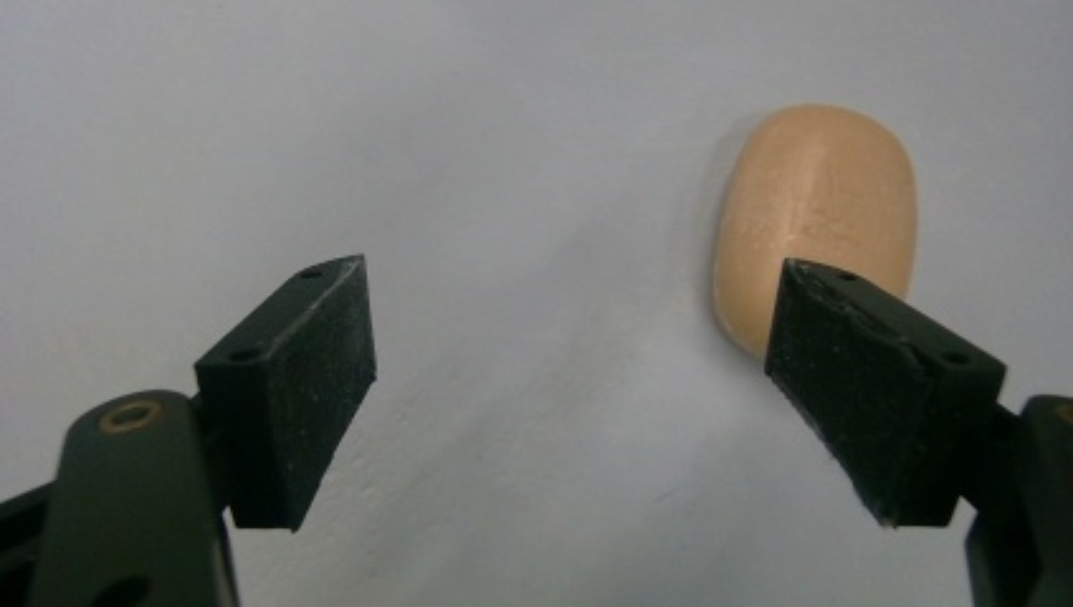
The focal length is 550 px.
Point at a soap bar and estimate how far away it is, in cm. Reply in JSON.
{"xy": [821, 196], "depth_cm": 16.8}
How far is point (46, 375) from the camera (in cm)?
17.0
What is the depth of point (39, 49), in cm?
21.1
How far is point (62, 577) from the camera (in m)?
0.048
